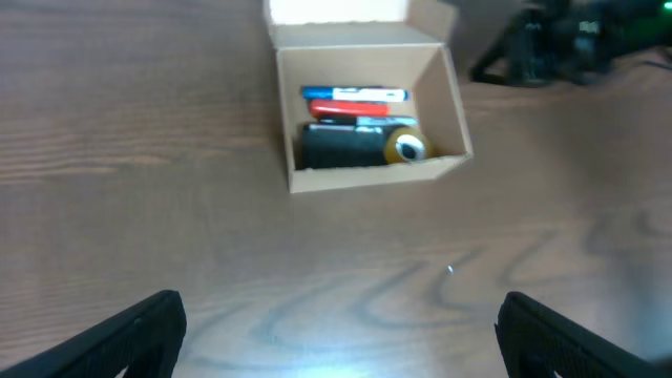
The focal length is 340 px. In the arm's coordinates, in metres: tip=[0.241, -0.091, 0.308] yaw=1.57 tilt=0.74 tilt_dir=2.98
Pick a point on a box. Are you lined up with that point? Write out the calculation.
Box: pixel (351, 42)
Spot straight below the gripper: (296, 291)
Gap right in the image ≈ 0.046 m
Gap up in the image ≈ 0.272 m
Image right, in the arm's axes = (cos(yaw), sin(yaw)) = (cos(1.57), sin(1.57)) = (0.001, 1.000)
Image up, in the arm's axes = (-sin(yaw), cos(yaw)) = (-1.000, 0.001)
Move = gap right · image right + gap up · image up = 0.046 · (0.001, 1.000) + 0.272 · (-1.000, 0.001) = (-0.272, 0.046) m
Goal = tip + move = (0.241, -0.091) + (-0.272, 0.046) = (-0.031, -0.045) m
Length of the move = √((-0.272)² + 0.046²) = 0.276 m
Lined up (within 0.02 m)? 0.276 ≥ 0.02, so no
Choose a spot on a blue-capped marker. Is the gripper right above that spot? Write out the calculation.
Blue-capped marker: pixel (339, 93)
Spot straight below the gripper: (296, 291)
Gap right in the image ≈ 0.042 m
Gap up in the image ≈ 0.239 m
Image right, in the arm's axes = (cos(yaw), sin(yaw)) = (cos(1.57), sin(1.57)) = (0.001, 1.000)
Image up, in the arm's axes = (-sin(yaw), cos(yaw)) = (-1.000, 0.001)
Move = gap right · image right + gap up · image up = 0.042 · (0.001, 1.000) + 0.239 · (-1.000, 0.001) = (-0.239, 0.042) m
Goal = tip + move = (0.241, -0.091) + (-0.239, 0.042) = (0.002, -0.049) m
Length of the move = √((-0.239)² + 0.042²) = 0.243 m
Lined up (within 0.02 m)? 0.243 ≥ 0.02, so no
